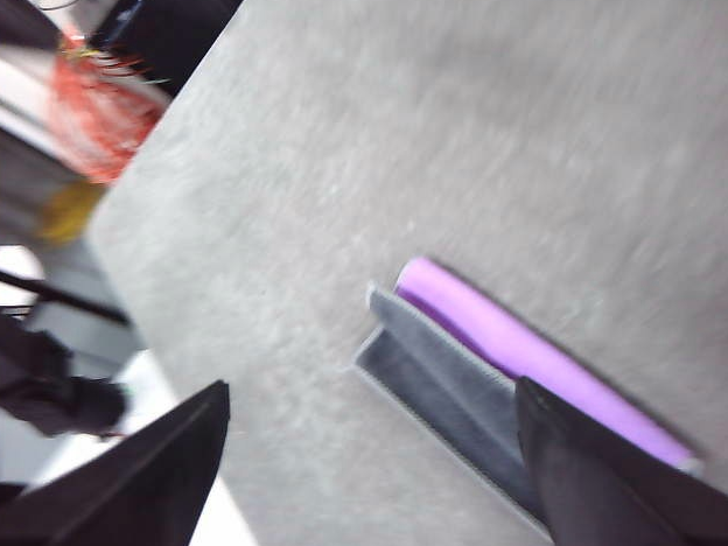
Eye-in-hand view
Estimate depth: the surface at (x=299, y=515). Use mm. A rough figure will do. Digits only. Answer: 443
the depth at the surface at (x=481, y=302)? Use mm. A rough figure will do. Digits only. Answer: 402
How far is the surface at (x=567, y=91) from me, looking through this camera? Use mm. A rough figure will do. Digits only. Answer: 447
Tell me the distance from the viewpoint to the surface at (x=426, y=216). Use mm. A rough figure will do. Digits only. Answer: 486
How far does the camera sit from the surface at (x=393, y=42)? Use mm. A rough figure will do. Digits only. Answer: 611
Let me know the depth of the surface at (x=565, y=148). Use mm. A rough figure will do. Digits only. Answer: 428
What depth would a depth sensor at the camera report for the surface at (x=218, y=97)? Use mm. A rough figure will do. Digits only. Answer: 815
